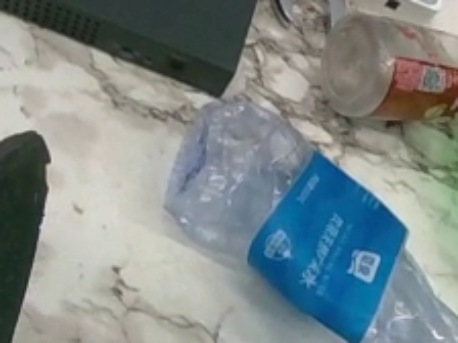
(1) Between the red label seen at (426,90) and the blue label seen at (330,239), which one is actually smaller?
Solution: The red label.
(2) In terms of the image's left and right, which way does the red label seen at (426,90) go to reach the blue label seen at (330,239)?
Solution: Left.
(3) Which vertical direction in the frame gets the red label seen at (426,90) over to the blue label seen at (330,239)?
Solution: Down.
